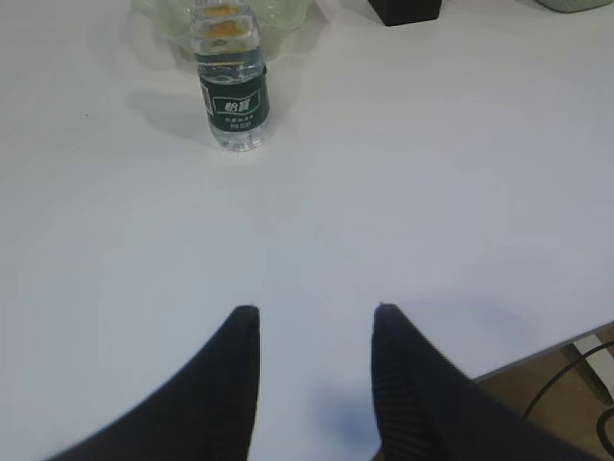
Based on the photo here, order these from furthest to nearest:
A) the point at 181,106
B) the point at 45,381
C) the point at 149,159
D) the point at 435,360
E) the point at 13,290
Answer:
1. the point at 181,106
2. the point at 149,159
3. the point at 13,290
4. the point at 45,381
5. the point at 435,360

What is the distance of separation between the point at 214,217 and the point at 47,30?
38.5cm

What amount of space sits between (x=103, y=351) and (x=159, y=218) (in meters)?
0.121

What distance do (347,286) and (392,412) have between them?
0.272 meters

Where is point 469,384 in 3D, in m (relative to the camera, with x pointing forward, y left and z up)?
(0.082, -0.028, -0.029)

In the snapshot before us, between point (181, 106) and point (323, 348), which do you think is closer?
point (323, 348)

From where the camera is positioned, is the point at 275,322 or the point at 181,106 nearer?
the point at 275,322

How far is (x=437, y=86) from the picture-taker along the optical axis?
0.527 metres

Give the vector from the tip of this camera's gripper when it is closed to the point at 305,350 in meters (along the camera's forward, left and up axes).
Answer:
(0.217, 0.003, -0.065)

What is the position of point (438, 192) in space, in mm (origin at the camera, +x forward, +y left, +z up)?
(430, -120, 20)

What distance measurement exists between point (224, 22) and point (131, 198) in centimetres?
17.3

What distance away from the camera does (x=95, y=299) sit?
36.4 cm

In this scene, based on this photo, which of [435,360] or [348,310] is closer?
[435,360]

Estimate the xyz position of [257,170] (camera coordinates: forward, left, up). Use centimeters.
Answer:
(44.7, 4.7, 4.2)

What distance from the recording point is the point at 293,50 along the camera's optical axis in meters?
0.571

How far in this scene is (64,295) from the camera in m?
0.366

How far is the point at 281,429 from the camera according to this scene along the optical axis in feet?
1.003

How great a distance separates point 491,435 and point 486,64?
0.558 metres

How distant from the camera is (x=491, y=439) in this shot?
65 millimetres

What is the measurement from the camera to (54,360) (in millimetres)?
334

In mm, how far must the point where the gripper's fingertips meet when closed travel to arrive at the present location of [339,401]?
217

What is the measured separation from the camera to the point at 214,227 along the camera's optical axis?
0.406 m

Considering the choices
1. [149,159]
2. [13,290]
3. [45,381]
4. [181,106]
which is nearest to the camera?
[45,381]

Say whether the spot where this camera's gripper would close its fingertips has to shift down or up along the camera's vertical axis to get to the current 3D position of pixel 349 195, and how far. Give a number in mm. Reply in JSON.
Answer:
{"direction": "up", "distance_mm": 49}

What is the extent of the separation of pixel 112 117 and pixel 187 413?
1.573ft

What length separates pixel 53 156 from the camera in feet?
1.510

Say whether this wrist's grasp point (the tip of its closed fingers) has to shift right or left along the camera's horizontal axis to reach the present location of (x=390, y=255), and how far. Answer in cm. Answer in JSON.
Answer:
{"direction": "right", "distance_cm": 6.7}
